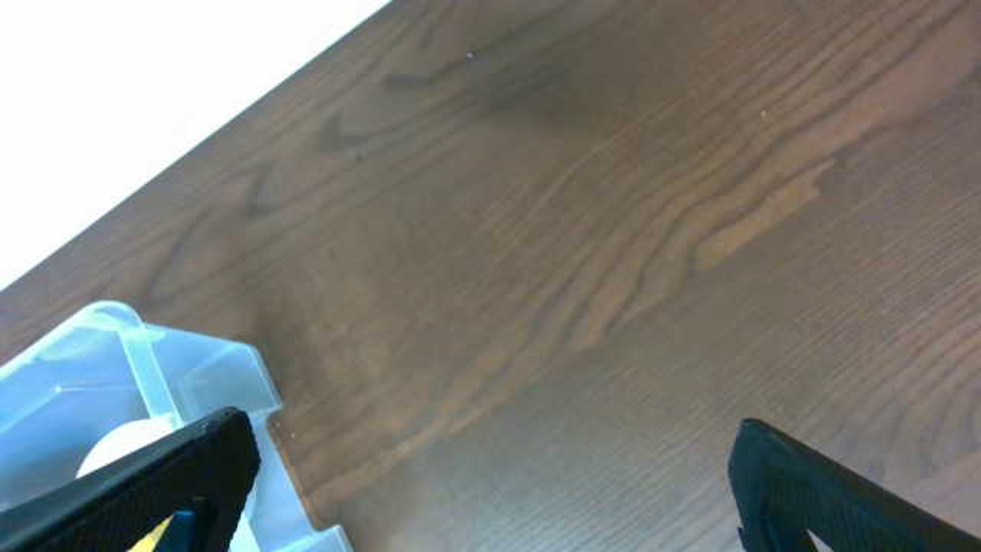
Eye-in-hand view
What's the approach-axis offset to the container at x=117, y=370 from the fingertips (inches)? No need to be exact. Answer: About 9 in.
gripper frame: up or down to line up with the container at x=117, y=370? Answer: Down.
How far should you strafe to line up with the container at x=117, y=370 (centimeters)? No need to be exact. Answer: Left by 27 cm.
